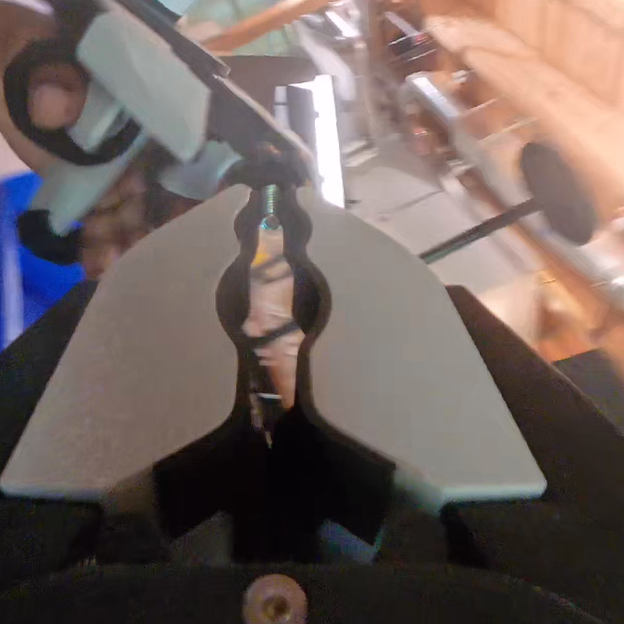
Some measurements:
**Question:** Depth of pixel <82, 513> from the viewer?
**Answer:** About 64 mm

**Question:** What's the z-distance of pixel <395, 317> from the camera?
**Answer:** About 91 mm

**Question:** What's the z-distance of pixel <119, 299> from the camera?
**Answer:** About 90 mm

